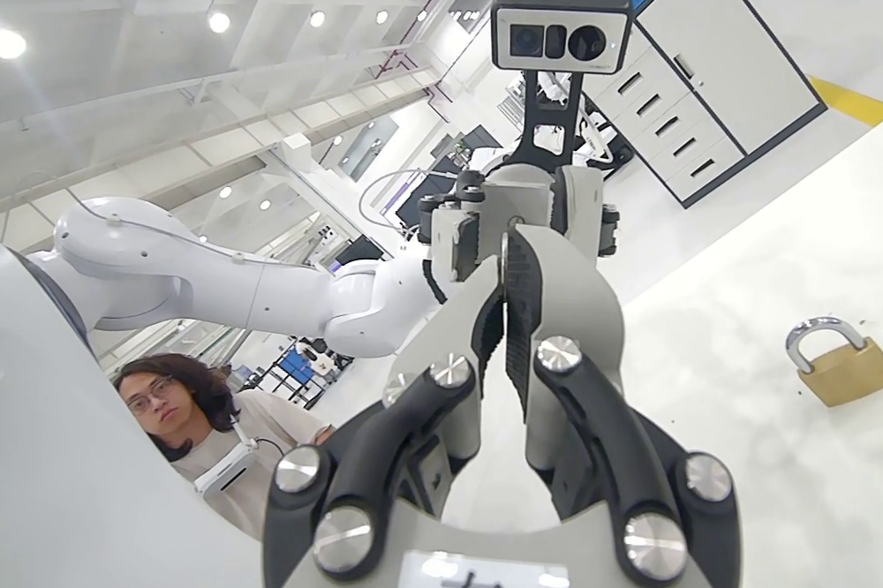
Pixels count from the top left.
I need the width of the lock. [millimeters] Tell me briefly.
roughly 41 mm

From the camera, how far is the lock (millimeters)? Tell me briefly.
Looks like 233 mm.

